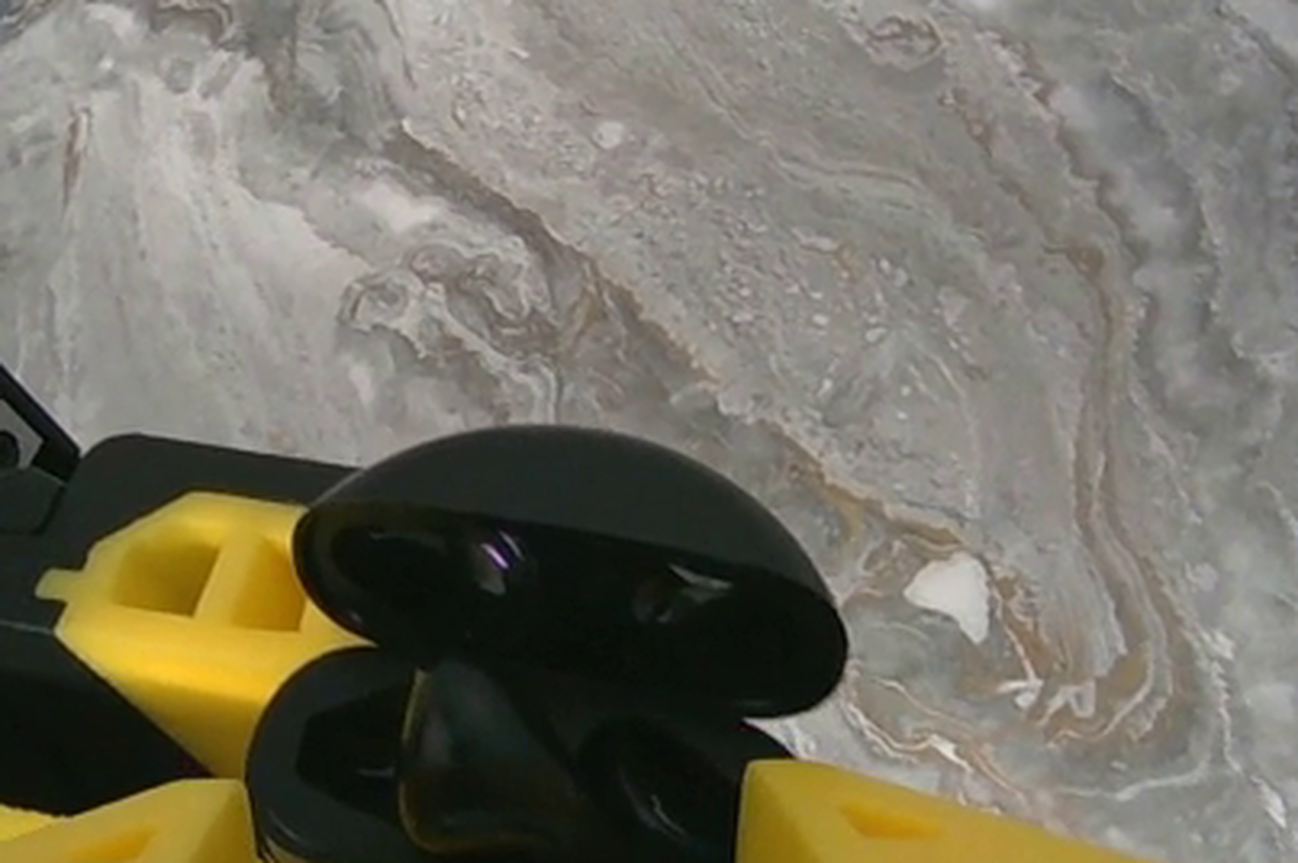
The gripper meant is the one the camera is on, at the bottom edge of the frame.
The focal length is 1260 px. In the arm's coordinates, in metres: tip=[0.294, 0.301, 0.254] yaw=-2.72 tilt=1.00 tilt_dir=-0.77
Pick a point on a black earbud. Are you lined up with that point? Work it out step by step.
Black earbud: at (449, 755)
Where the gripper would land if lowered straight down: (519, 832)
Offset right in the image ~ -0.005 m
Offset up in the image ~ 0.006 m
Image right, in the arm's axes = (cos(yaw), sin(yaw)) = (cos(-2.72), sin(-2.72)) = (-0.912, -0.409)
Image up, in the arm's axes = (-sin(yaw), cos(yaw)) = (0.409, -0.912)
Move = offset right * image right + offset up * image up = -0.005 * (-0.912, -0.409) + 0.006 * (0.409, -0.912) = (0.007, -0.003) m
Goal = tip + move = (0.294, 0.301) + (0.007, -0.003) = (0.301, 0.298) m
Length of the move = sqrt(0.007**2 + (-0.003)**2) = 0.008 m
Lined up (within 0.02 m)? 0.008 < 0.02, so yes
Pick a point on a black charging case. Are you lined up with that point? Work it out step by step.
Black charging case: at (542, 706)
Where the gripper would land if lowered straight down: (519, 832)
Offset right in the image ~ -0.001 m
Offset up in the image ~ 0.010 m
Image right, in the arm's axes = (cos(yaw), sin(yaw)) = (cos(-2.72), sin(-2.72)) = (-0.912, -0.409)
Image up, in the arm's axes = (-sin(yaw), cos(yaw)) = (0.409, -0.912)
Move = offset right * image right + offset up * image up = -0.001 * (-0.912, -0.409) + 0.010 * (0.409, -0.912) = (0.005, -0.009) m
Goal = tip + move = (0.294, 0.301) + (0.005, -0.009) = (0.299, 0.292) m
Length of the move = sqrt(0.005**2 + (-0.009)**2) = 0.010 m
Lined up (within 0.02 m)? 0.010 < 0.02, so yes
